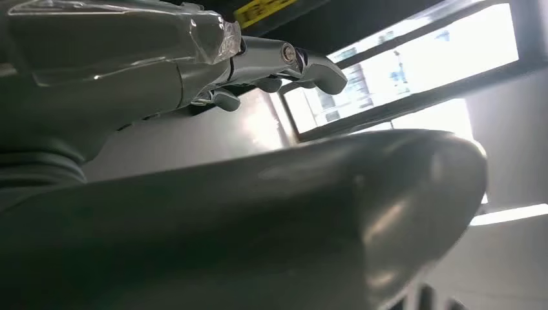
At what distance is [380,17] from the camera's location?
0.306 meters

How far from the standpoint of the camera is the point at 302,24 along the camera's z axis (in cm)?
32.5
